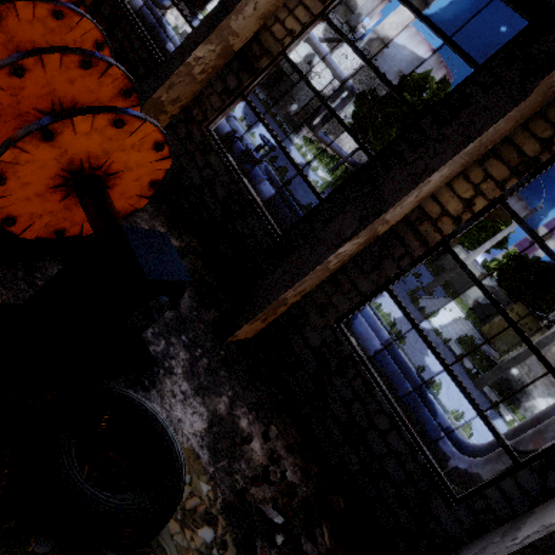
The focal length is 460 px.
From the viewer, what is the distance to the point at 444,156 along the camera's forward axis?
5892 millimetres

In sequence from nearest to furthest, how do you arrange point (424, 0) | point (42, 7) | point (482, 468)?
1. point (42, 7)
2. point (482, 468)
3. point (424, 0)

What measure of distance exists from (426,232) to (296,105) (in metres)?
30.1

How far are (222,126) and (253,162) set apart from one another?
1.52 metres

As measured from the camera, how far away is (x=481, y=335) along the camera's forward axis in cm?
4024

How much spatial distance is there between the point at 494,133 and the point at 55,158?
535 cm

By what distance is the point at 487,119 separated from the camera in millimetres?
5657

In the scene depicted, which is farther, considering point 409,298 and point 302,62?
point 302,62

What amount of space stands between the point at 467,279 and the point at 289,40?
4199cm

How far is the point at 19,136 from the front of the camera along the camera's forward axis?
150 inches

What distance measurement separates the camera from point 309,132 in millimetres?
37720

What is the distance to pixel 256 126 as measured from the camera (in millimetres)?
23027

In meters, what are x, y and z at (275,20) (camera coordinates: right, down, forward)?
(-0.03, -4.84, 8.02)

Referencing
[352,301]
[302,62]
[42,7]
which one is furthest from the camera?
[302,62]

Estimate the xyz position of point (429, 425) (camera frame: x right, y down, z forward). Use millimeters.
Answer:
(3099, 2922, 9832)

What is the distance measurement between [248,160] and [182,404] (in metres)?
7.63

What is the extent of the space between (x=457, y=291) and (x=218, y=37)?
42714 mm

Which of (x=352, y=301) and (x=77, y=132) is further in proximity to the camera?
(x=352, y=301)

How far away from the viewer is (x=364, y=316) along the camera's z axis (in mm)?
11466

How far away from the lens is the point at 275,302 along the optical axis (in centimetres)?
702

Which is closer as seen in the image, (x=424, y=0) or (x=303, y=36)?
(x=303, y=36)

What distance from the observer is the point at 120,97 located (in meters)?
5.14

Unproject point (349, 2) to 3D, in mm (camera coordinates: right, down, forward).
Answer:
(8993, -34101, 52388)
